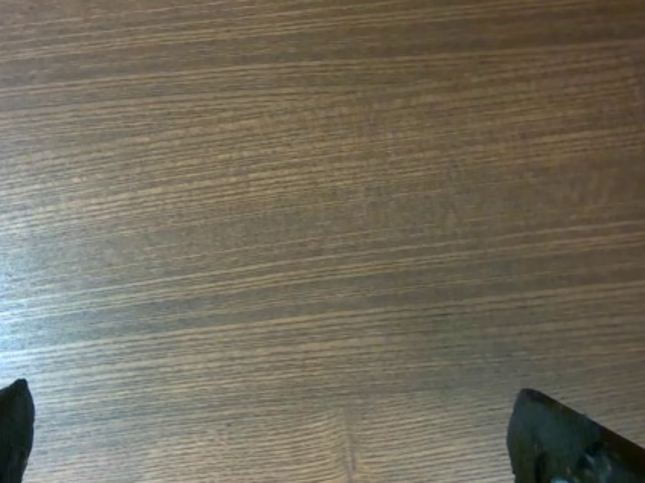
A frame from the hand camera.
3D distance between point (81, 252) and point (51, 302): 28 millimetres
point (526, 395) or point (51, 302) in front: point (526, 395)
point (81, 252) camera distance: 229 millimetres
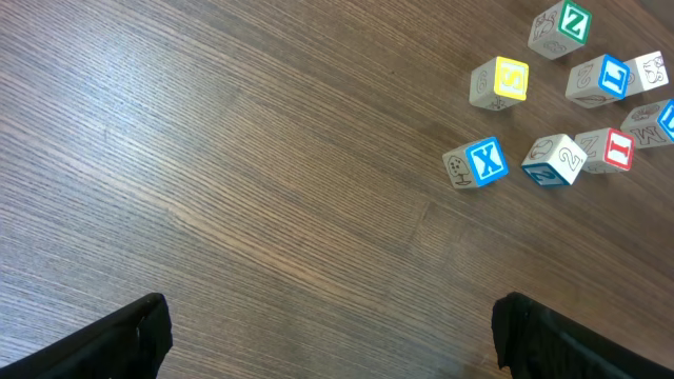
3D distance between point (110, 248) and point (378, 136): 197 millimetres
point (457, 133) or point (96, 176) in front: point (96, 176)
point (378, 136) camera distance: 262 millimetres
